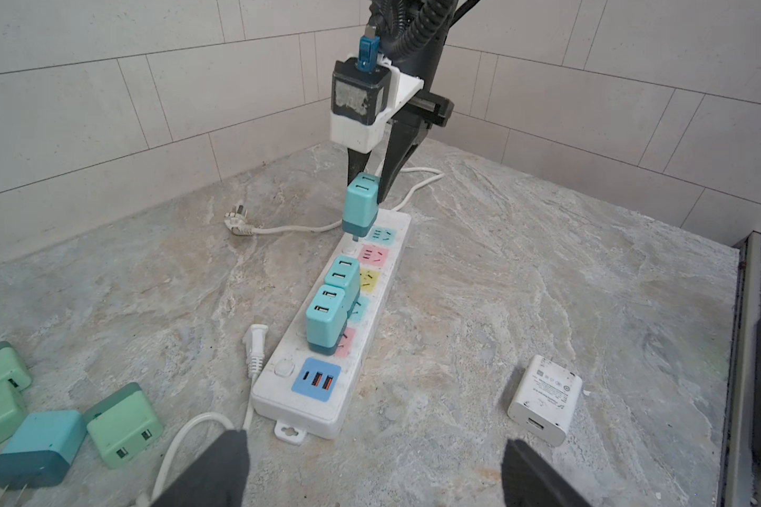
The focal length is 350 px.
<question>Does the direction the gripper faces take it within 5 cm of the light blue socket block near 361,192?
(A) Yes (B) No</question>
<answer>A</answer>
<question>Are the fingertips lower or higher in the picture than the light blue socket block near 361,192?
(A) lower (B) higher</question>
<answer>A</answer>
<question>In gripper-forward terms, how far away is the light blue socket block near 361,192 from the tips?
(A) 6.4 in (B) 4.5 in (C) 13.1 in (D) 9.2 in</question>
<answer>D</answer>
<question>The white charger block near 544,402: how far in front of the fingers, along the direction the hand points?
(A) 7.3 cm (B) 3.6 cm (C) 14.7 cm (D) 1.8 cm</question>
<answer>C</answer>
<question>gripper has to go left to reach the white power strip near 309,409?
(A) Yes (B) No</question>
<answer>A</answer>
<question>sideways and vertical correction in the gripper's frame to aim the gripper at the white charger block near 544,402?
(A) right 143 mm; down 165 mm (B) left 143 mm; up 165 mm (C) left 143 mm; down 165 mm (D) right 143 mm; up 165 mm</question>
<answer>A</answer>
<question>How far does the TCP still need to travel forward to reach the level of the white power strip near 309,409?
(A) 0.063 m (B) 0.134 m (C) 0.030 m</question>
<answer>B</answer>
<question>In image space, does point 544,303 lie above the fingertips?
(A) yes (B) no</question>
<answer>A</answer>
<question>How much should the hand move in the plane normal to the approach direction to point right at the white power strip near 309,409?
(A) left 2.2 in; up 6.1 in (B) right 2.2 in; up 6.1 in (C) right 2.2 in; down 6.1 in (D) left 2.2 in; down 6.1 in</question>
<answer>D</answer>
